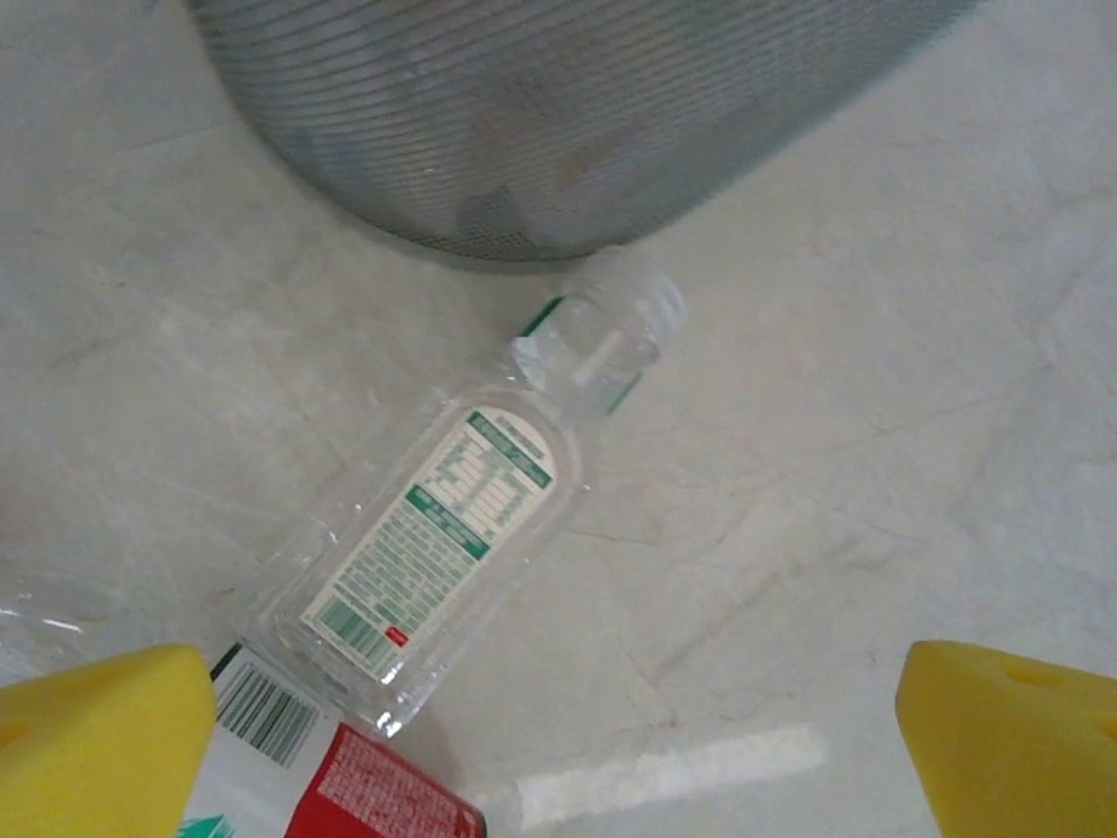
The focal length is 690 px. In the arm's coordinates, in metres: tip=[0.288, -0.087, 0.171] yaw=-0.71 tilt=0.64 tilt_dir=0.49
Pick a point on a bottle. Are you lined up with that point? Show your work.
Bottle: pixel (370, 606)
Going straight down, the gripper lands at: (461, 601)
Error right in the picture ≈ -0.023 m
Error up in the picture ≈ 0.000 m
Picture right, in the arm's axes = (cos(yaw), sin(yaw)) = (cos(-0.71), sin(-0.71)) = (0.758, -0.652)
Picture up, in the arm's axes = (-sin(yaw), cos(yaw)) = (0.652, 0.758)
Move = error right · picture right + error up · picture up = -0.023 · (0.758, -0.652) + 0.000 · (0.652, 0.758) = (-0.017, 0.015) m
Goal = tip + move = (0.288, -0.087) + (-0.017, 0.015) = (0.271, -0.072) m
Length of the move = √((-0.017)² + 0.015²) = 0.023 m
Lined up (within 0.02 m)? 0.023 ≥ 0.02, so no
